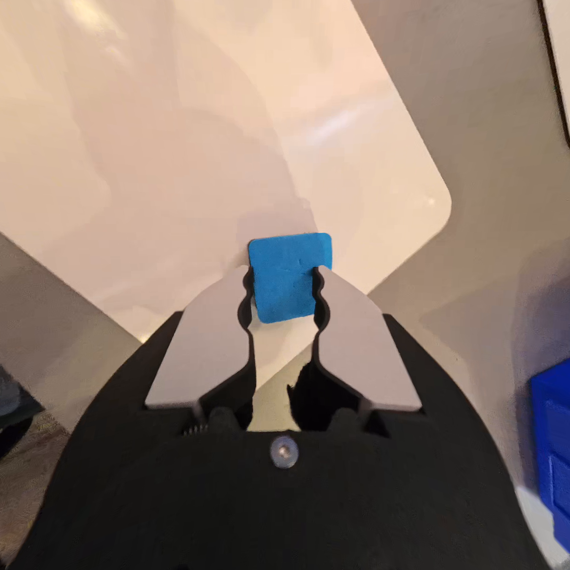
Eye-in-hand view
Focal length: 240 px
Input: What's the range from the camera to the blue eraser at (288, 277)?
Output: 140mm, roughly.
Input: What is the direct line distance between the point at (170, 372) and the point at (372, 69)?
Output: Close to 194mm.
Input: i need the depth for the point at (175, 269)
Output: I'd say 150mm.
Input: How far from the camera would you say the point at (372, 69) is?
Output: Around 145mm.
